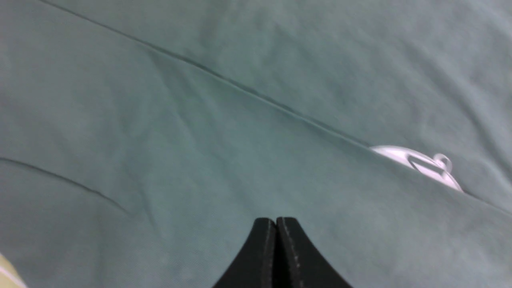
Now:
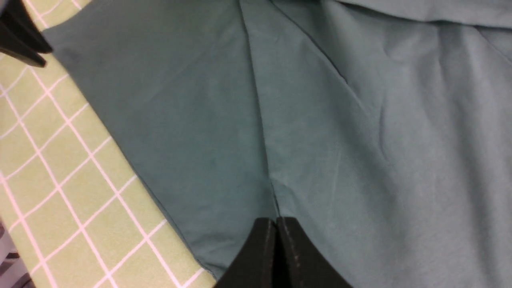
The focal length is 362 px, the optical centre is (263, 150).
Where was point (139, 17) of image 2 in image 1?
out of view
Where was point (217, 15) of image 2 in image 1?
out of view
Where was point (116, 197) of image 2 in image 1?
out of view
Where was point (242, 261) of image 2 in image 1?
on the gripper
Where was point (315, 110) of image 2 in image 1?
[133, 67]
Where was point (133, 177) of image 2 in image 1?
out of view
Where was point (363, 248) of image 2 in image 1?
[213, 194]
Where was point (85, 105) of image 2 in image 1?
out of view
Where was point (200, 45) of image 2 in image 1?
out of view
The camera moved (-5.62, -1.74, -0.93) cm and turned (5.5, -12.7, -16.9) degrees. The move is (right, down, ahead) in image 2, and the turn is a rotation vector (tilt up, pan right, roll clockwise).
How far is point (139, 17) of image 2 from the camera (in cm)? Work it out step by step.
In image 1: out of view, so can't triangulate
Depth ≈ 39.3 cm
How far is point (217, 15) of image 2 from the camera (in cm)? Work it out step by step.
In image 1: out of view, so can't triangulate
Depth ≈ 35.5 cm
